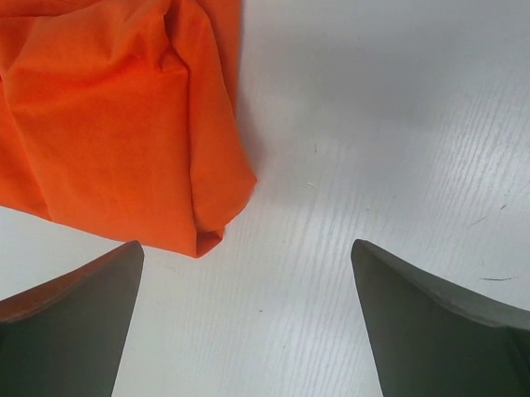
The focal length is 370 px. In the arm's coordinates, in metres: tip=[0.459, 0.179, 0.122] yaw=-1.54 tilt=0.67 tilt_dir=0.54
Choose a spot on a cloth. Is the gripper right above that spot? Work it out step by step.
Cloth: at (91, 92)
Going straight down, the gripper lands at: (303, 185)
Gap right in the picture ≈ -0.144 m
Gap up in the picture ≈ 0.060 m
Picture right, in the arm's axes = (cos(yaw), sin(yaw)) = (cos(-1.54), sin(-1.54)) = (0.031, -1.000)
Picture up, in the arm's axes = (-sin(yaw), cos(yaw)) = (1.000, 0.031)
Move = gap right × picture right + gap up × picture up = -0.144 × (0.031, -1.000) + 0.060 × (1.000, 0.031) = (0.056, 0.146) m
New position = tip + move = (0.459, 0.179) + (0.056, 0.146) = (0.515, 0.325) m
Length of the move = √(0.056² + 0.146²) = 0.156 m
Lined up (within 0.02 m)? 0.156 ≥ 0.02, so no
